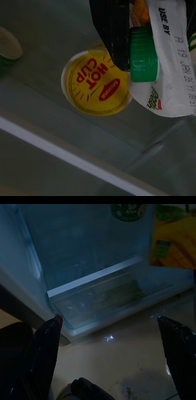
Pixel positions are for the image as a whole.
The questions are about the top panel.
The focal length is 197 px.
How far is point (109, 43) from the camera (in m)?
0.081
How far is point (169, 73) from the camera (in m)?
0.078
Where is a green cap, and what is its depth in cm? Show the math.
Pixel: (143, 60)
Edge pixels: (144, 26), (144, 81)
Span in pixels = 81 − 26 = 55 px
Real span ≈ 2.4 cm
Depth = focal length × real span / span in pixels = 197 × 2.4 / 55 = 8.6 cm
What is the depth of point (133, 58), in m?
0.082
